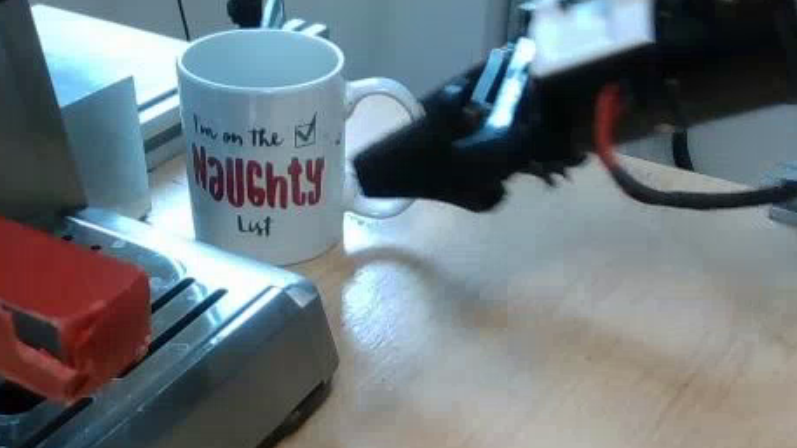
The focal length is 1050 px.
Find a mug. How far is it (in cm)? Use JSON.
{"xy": [260, 147], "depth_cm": 49.8}
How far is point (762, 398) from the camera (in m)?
0.466
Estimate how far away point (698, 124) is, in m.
0.445
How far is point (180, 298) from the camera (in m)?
0.412
